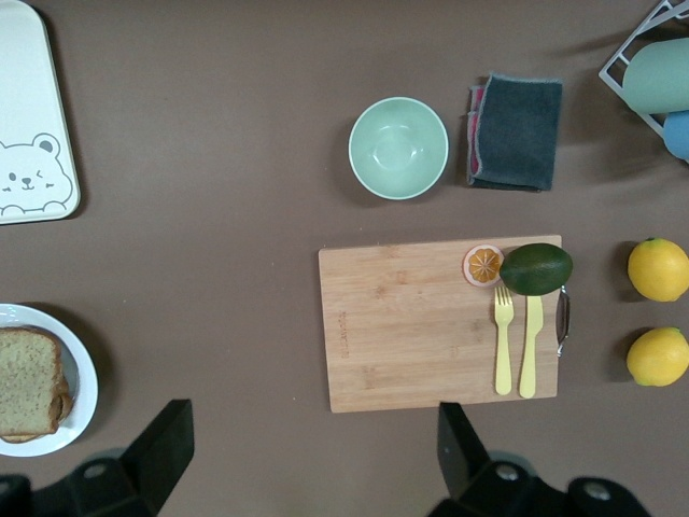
> For this image, is pixel column 130, row 120 less than 23 centimeters away from the camera? Reply YES or NO.
NO
> For this image, is pixel column 417, row 224 less than 130 centimeters away from the camera? Reply YES or NO.
YES
> For this image, is pixel column 640, row 353 less than 20 centimeters away from the camera? Reply YES or NO.
NO
> For this image, is pixel column 176, row 265 less than 100 centimeters away from the camera? Reply YES or NO.
YES
> For this image, is pixel column 472, row 176 less than 130 centimeters away from the camera? Reply YES or NO.
YES
> For this image, is pixel column 19, row 382 less than 20 centimeters away from the camera? Reply YES or NO.
NO
> Give me the range from the camera to pixel column 230, row 429. I need it in centimetres.
61.6 centimeters
> I want to know how far pixel column 176, row 265 is from pixel column 130, row 120. I need it in centimetres.
20.0 centimeters
